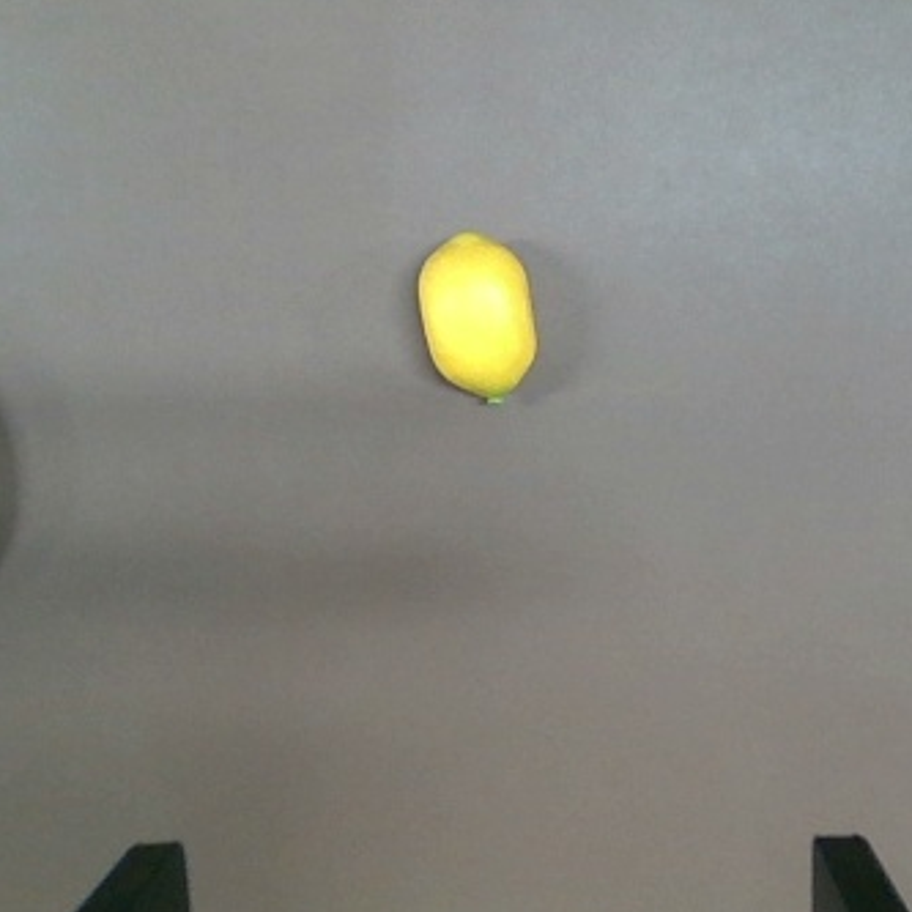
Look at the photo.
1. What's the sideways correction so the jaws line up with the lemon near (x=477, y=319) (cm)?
3 centimetres to the left.
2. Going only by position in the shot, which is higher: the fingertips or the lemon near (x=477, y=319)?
The lemon near (x=477, y=319).
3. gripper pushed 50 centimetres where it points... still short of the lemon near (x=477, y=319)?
No.
